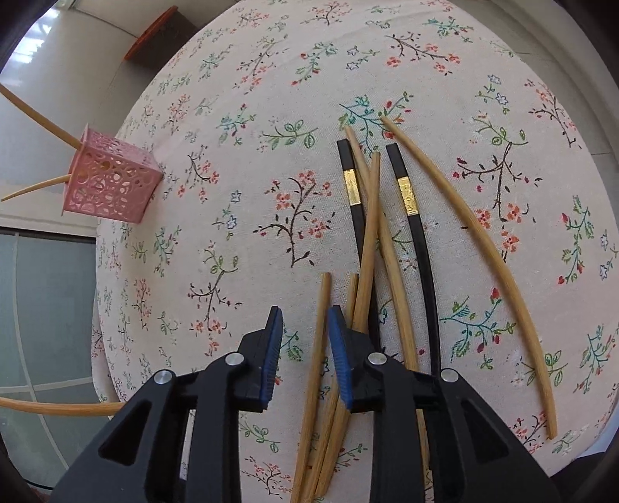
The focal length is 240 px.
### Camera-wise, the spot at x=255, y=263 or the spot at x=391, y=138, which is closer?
That would be the spot at x=391, y=138.

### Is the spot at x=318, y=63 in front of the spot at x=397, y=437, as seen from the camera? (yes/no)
No.

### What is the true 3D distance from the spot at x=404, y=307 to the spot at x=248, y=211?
~4.4 inches

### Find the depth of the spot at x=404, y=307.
Around 4.2 inches.

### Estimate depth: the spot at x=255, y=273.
5.9 inches.

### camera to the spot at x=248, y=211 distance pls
Close to 6.1 inches.

